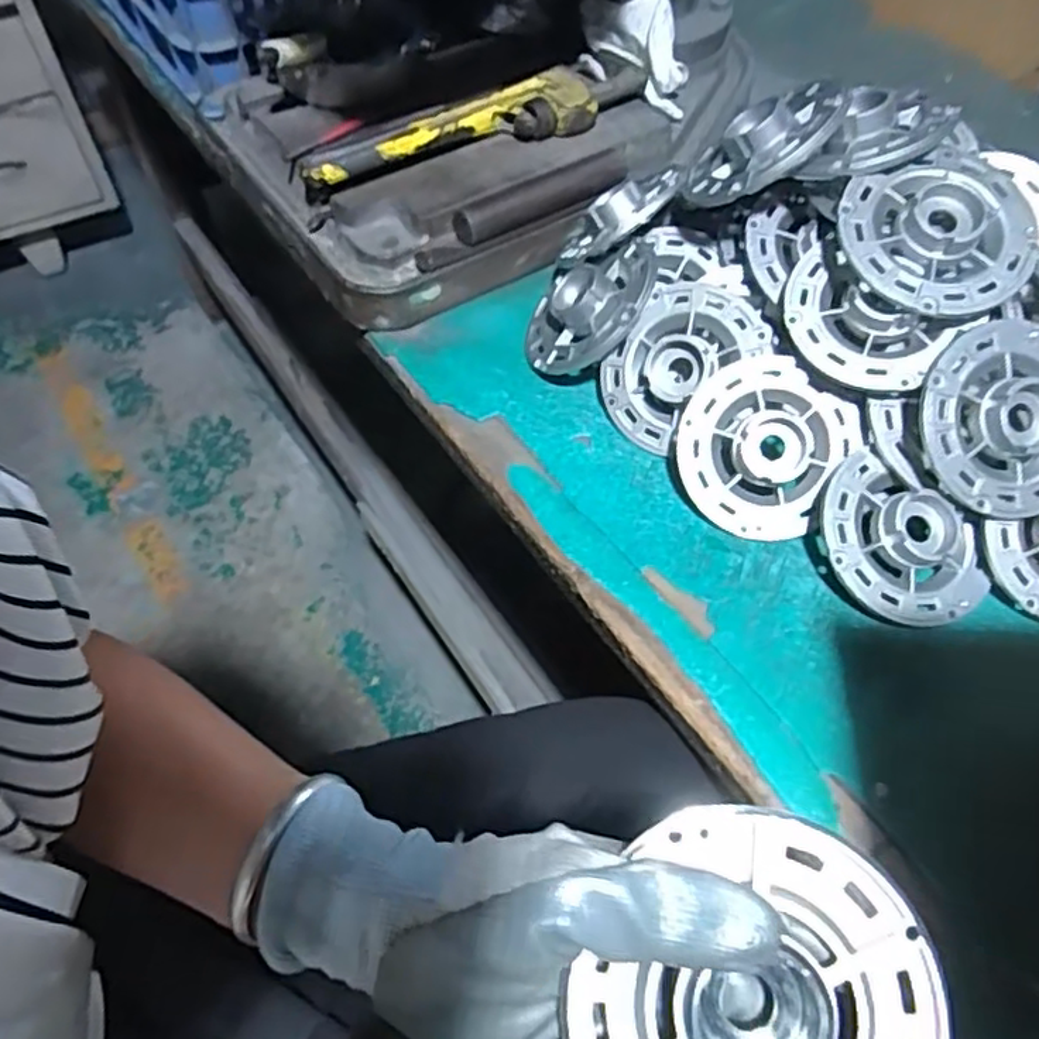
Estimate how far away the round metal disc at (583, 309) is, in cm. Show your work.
Edge pixels: (635, 240), (551, 378)
True size ≈ 11.3 cm
Size in pixels = √((635 − 551)² + (378 − 240)²) = 162 px
Focal length ≈ 810 px
Depth = focal length × true size ÷ size in pixels = 810 × 11.3 ÷ 162 = 56.5 cm
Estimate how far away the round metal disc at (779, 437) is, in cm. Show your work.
Edge pixels: (806, 374), (711, 523)
True size ≈ 10.9 cm
Size in pixels = √((806 − 711)² + (523 − 374)²) = 177 px
Depth = focal length × true size ÷ size in pixels = 810 × 10.9 ÷ 177 = 49.9 cm
